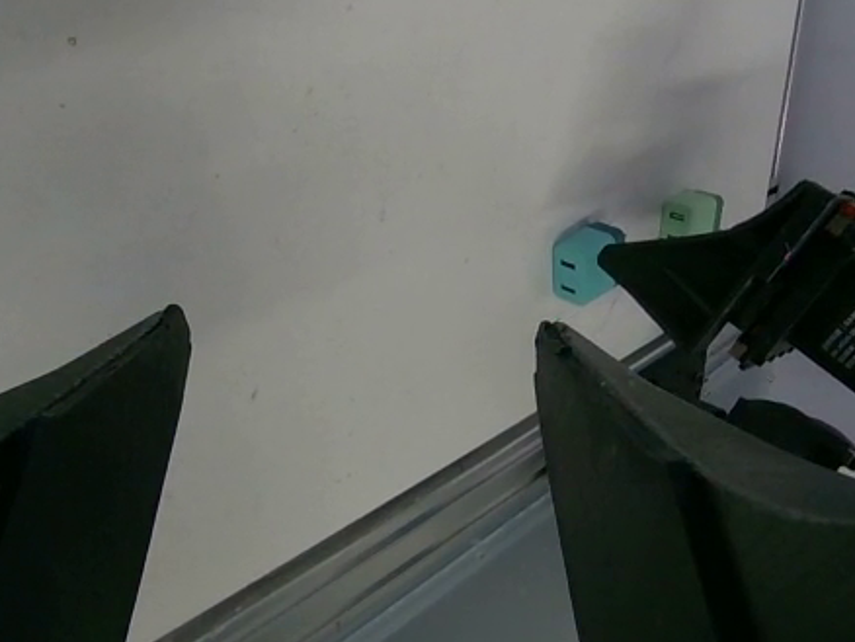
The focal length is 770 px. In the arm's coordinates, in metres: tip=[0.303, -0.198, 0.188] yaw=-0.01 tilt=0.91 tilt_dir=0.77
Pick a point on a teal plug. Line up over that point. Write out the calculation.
Teal plug: at (578, 281)
Spot straight below the gripper: (47, 184)
Offset right in the image ≈ 0.311 m
Offset up in the image ≈ -0.105 m
Image right, in the arm's axes = (cos(yaw), sin(yaw)) = (cos(-0.01), sin(-0.01)) = (1.000, -0.010)
Image up, in the arm's axes = (-sin(yaw), cos(yaw)) = (0.010, 1.000)
Move = offset right × image right + offset up × image up = 0.311 × (1.000, -0.010) + (-0.105) × (0.010, 1.000) = (0.310, -0.108) m
New position = tip + move = (0.303, -0.198) + (0.310, -0.108) = (0.613, -0.306) m
Length of the move = √(0.310² + (-0.108)²) = 0.328 m
Already lined up (within 0.02 m)? 0.328 ≥ 0.02, so no
